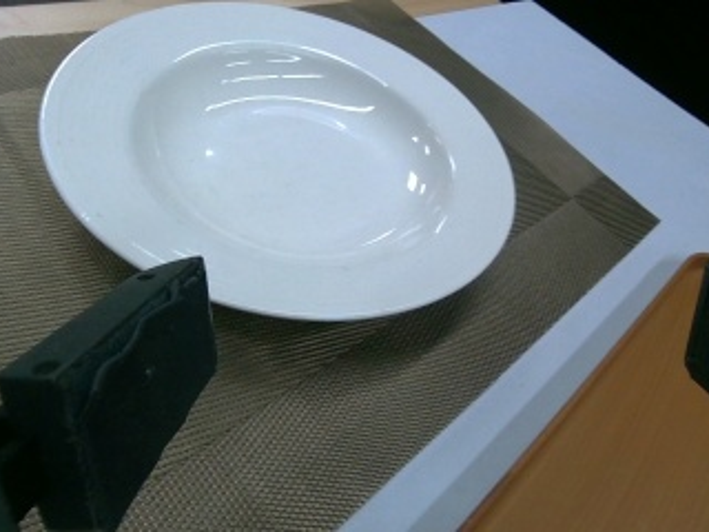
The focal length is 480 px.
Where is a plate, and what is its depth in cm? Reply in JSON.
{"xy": [260, 145], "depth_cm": 25.4}
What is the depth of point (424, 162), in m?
0.269
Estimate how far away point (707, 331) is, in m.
0.084
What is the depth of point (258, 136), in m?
0.258
